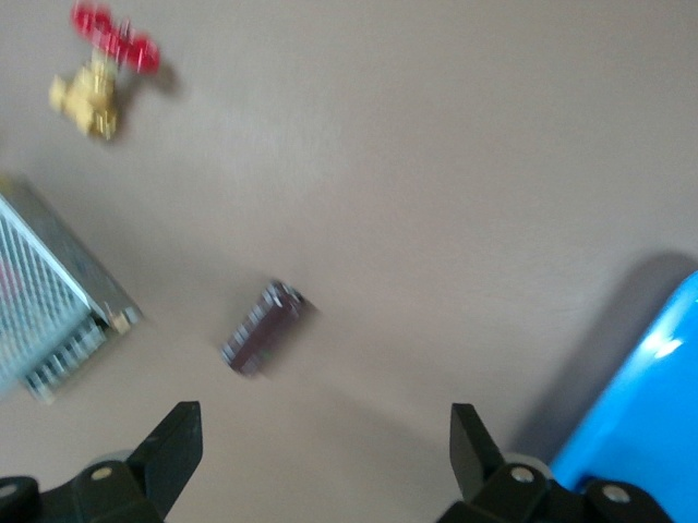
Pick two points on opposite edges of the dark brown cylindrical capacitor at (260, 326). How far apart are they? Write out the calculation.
True size ≈ 2.5 cm
Edge pixels: (247, 317), (278, 339)
Apparent size = √((278 - 247)² + (339 - 317)²) = 38 px
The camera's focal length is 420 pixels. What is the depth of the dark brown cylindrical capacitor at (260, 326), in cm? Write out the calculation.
Distance from the camera = focal length × true size / apparent size = 420 × 2.5 / 38 = 27.6 cm
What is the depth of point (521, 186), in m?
0.288
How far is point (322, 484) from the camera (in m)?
0.305
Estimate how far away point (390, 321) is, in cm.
29.7
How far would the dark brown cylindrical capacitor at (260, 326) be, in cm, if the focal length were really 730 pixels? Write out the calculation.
Distance from the camera = focal length × true size / apparent size = 730 × 2.5 / 38 = 48.0 cm
